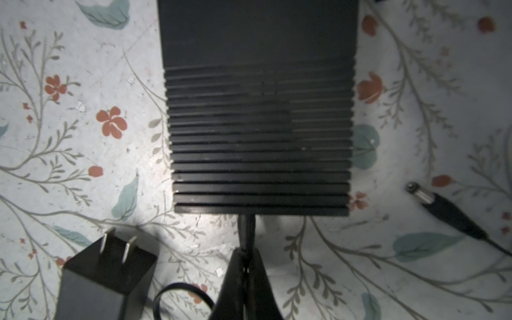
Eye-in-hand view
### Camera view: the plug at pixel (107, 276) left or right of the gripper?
Left.

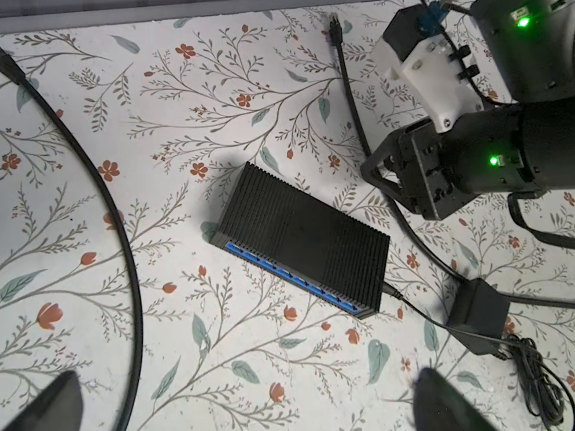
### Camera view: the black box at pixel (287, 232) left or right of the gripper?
Right.

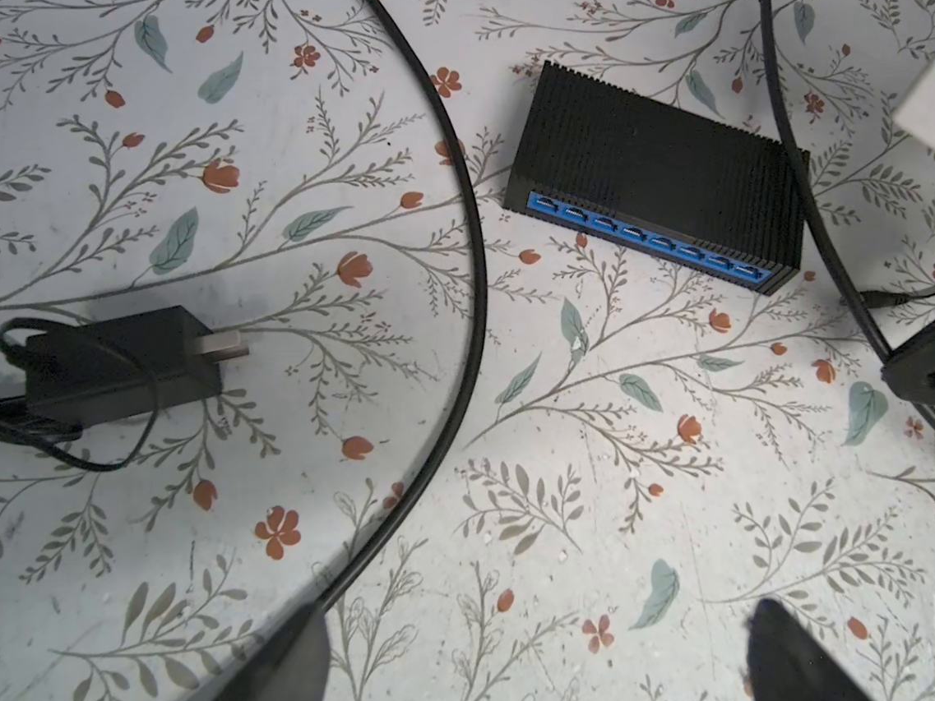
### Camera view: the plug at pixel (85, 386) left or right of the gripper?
Left.

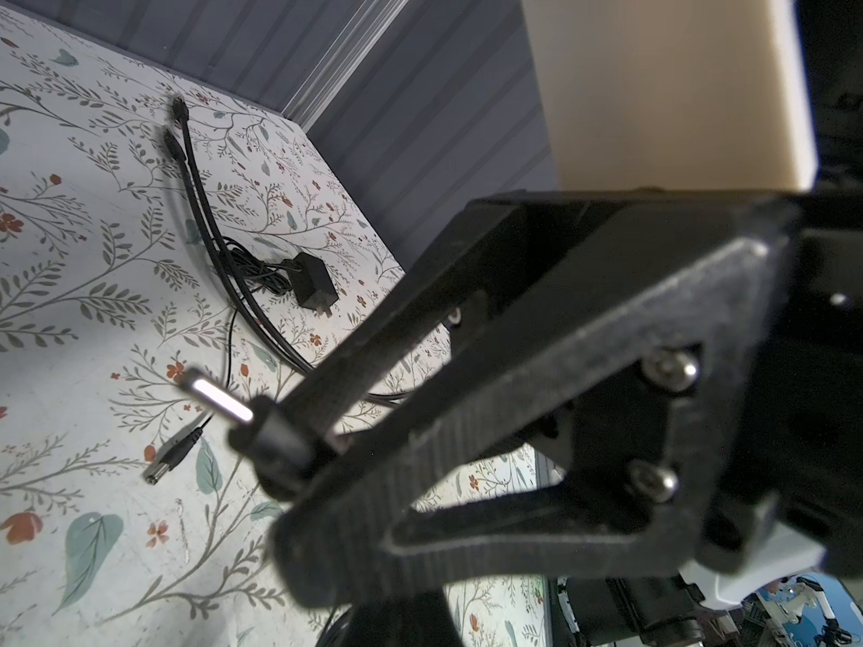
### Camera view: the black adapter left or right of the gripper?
Left.

